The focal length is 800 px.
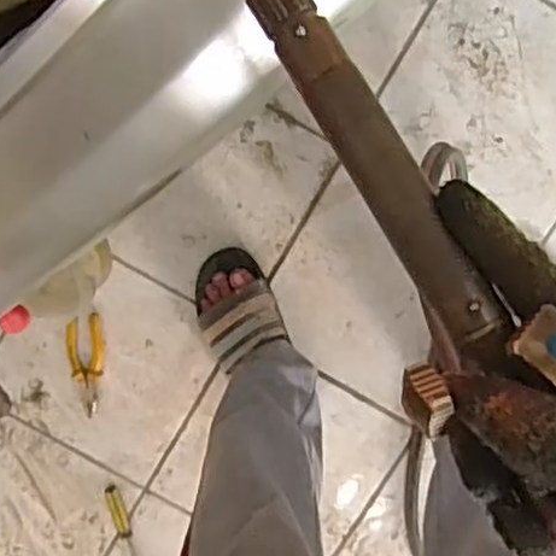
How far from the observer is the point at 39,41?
43.1 centimetres

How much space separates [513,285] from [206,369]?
0.95 meters

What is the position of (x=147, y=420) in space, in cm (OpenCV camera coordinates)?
(-20.1, 21.7, 124.7)

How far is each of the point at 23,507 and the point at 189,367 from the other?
0.37 meters

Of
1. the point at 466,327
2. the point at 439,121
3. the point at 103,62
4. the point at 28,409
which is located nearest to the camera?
the point at 466,327

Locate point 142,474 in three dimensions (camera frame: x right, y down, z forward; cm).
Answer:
(-21.1, 30.5, 127.1)

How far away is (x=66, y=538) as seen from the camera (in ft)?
4.34

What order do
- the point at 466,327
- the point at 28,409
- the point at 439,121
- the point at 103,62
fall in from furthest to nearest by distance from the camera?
the point at 28,409 > the point at 439,121 > the point at 103,62 > the point at 466,327

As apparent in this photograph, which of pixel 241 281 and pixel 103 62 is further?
pixel 241 281

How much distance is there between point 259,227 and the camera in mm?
1167

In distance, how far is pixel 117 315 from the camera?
3.957 ft

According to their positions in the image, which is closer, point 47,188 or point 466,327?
point 466,327

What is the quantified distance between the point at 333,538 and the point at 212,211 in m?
0.54

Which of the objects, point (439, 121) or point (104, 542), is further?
point (104, 542)

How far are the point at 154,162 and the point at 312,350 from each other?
0.74 metres

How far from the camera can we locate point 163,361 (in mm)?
1229

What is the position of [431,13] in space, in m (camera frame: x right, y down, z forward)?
(0.213, -0.367, 1.082)

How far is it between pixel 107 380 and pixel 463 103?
2.194 feet

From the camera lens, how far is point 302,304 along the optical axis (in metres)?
1.20

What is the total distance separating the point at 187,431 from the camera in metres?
1.25

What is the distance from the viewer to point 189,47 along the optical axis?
1.493 feet

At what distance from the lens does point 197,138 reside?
0.50 metres

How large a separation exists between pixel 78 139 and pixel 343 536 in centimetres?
96.7
